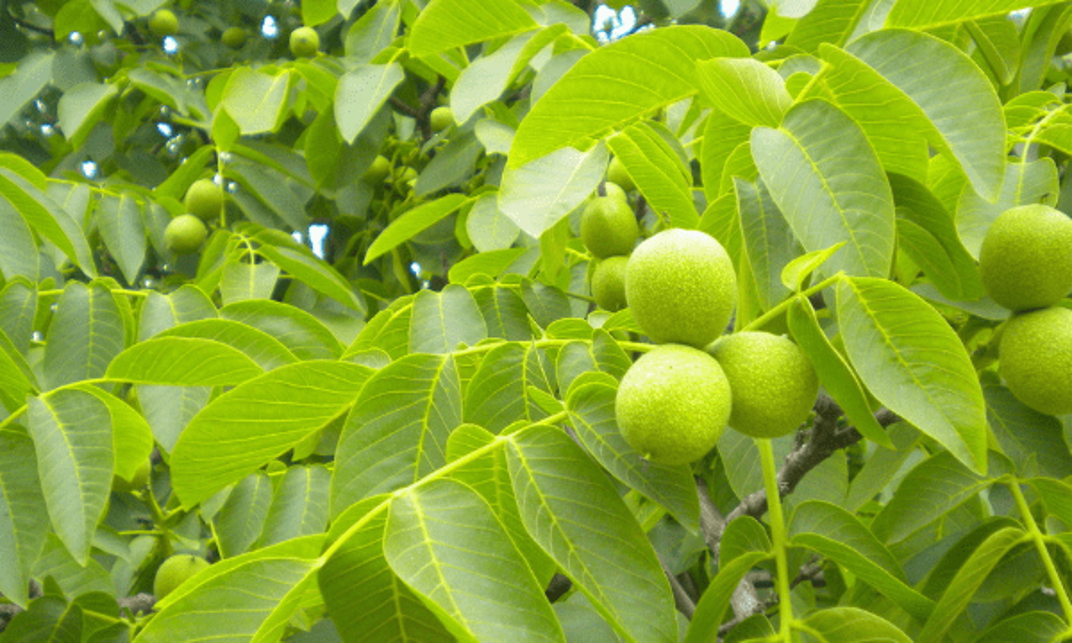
1. Teleop here, how wide is the single round fruit at pixel (x=681, y=288) so I can set the jaws, in centimeters? Tell me briefly.
It's about 4.2 cm across.
